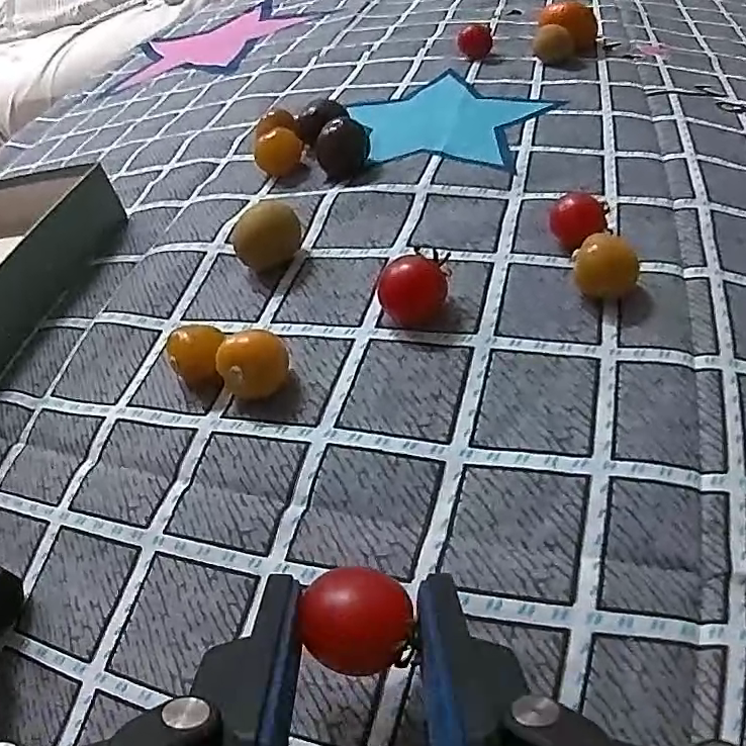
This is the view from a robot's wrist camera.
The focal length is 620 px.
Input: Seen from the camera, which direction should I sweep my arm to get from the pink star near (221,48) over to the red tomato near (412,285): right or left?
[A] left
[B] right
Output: [B]
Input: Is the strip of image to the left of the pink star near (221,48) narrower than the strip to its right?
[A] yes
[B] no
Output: [A]
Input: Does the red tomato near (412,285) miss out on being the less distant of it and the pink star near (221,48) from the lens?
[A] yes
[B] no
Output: [B]
